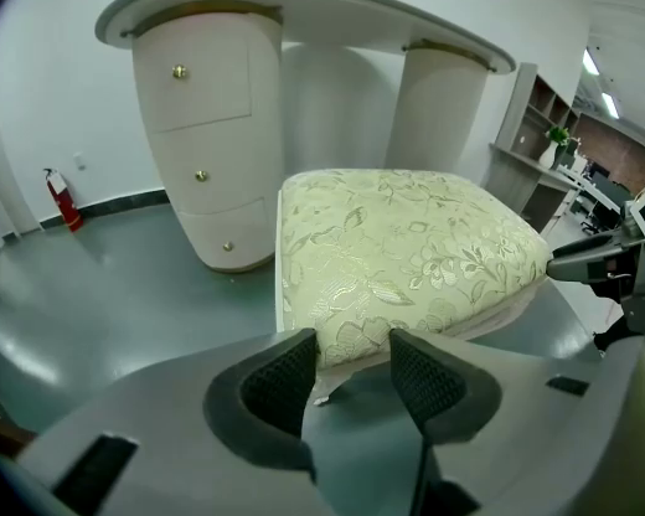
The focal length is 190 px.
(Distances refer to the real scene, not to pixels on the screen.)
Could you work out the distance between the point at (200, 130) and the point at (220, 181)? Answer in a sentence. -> In the real scene, the point at (200, 130) and the point at (220, 181) are separated by 12.7 cm, point to point.
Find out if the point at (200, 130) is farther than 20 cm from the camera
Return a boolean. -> true
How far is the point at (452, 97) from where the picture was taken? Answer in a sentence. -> The point at (452, 97) appears at a camera distance of 33.8 cm.
